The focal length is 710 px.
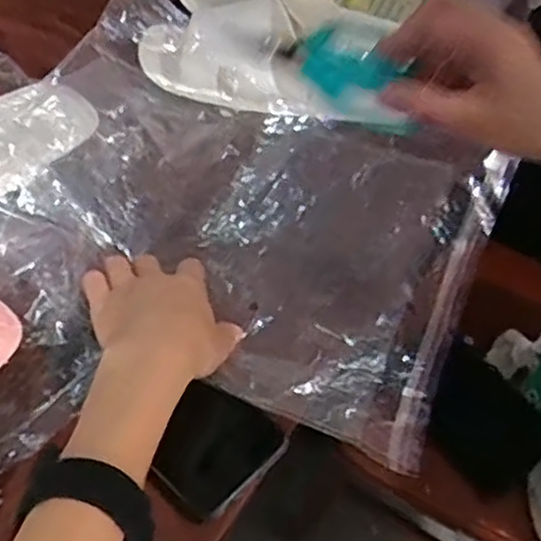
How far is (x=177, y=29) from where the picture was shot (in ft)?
1.992

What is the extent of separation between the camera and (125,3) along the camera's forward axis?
57.8 cm

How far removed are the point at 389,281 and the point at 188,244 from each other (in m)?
0.157

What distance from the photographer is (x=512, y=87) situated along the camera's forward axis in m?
0.410

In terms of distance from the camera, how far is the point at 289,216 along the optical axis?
563 millimetres

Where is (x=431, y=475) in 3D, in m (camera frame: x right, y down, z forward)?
(0.179, 0.229, 0.808)

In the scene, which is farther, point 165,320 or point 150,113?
point 150,113

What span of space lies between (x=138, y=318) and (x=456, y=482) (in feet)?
1.768

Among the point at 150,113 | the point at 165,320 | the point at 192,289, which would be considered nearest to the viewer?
the point at 165,320

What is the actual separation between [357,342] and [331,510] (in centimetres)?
79.5

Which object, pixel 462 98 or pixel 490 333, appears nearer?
pixel 462 98

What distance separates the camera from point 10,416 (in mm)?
432

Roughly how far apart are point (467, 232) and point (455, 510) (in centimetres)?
38.2

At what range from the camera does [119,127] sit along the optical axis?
574 mm

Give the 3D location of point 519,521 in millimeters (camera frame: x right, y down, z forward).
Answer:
(275, 279, 808)

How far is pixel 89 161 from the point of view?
0.546 metres

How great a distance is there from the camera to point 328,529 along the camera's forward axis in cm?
121.8

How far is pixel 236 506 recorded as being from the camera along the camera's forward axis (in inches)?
16.83

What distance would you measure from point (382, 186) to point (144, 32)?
235 mm

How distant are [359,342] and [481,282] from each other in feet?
1.642

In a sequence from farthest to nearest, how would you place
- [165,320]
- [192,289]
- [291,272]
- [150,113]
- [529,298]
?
[529,298], [150,113], [291,272], [192,289], [165,320]

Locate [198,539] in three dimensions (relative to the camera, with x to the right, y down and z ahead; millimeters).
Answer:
(-43, 159, 416)
